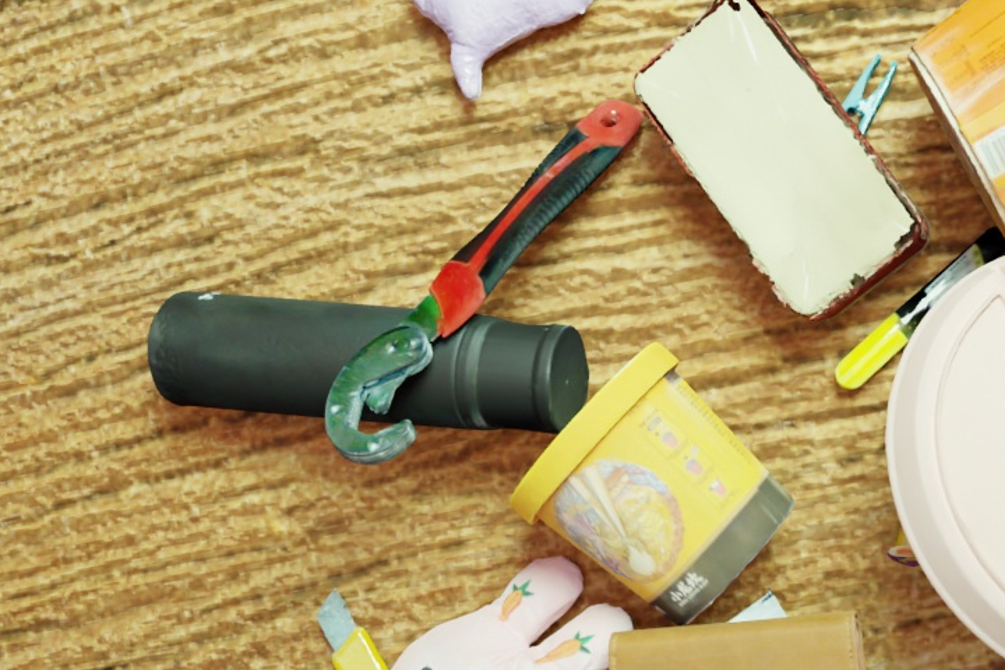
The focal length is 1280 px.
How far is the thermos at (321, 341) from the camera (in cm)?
73.0
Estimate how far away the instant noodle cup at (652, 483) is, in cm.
68.7
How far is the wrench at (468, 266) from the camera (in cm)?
68.7
